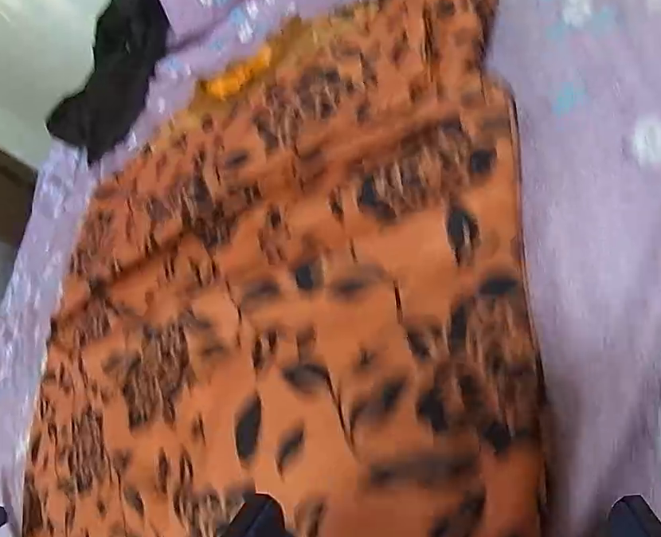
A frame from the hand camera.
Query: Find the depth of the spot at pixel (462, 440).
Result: Around 6.4 in.
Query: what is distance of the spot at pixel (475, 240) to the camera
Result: Around 7.9 in.
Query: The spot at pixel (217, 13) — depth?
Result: Around 25.6 in.
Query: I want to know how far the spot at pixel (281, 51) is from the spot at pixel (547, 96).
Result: Around 11.4 in.
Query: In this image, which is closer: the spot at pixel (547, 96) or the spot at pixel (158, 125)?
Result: The spot at pixel (547, 96).
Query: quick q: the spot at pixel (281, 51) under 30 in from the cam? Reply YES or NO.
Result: YES.
